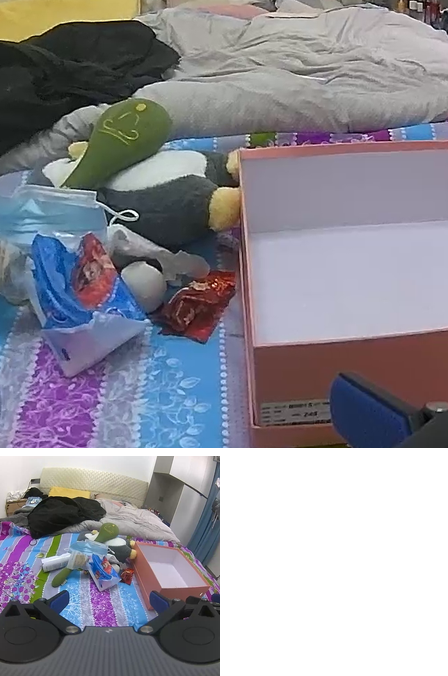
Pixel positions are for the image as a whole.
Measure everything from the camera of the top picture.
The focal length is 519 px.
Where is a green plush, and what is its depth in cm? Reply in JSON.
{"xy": [119, 137], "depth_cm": 64.4}
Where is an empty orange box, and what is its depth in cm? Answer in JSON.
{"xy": [421, 359], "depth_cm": 33.7}
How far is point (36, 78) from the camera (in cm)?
88.0
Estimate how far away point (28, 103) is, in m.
0.842
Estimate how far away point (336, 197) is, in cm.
63.9
